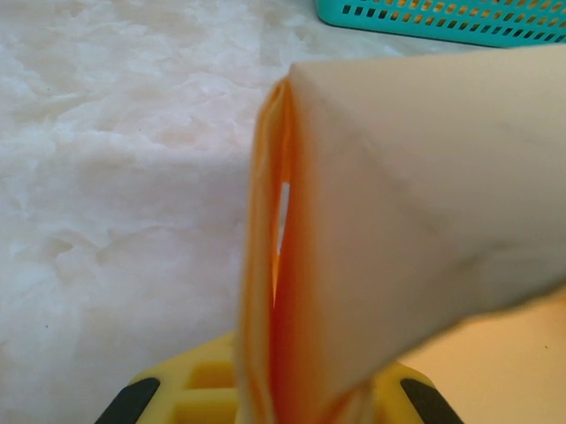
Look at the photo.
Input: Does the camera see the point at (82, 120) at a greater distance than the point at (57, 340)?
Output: Yes.
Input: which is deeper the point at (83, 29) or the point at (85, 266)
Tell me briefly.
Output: Farther: the point at (83, 29)
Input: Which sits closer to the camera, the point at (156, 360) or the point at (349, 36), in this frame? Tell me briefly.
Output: That's the point at (156, 360).
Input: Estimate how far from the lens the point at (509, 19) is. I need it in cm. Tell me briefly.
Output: Roughly 29.3 cm.
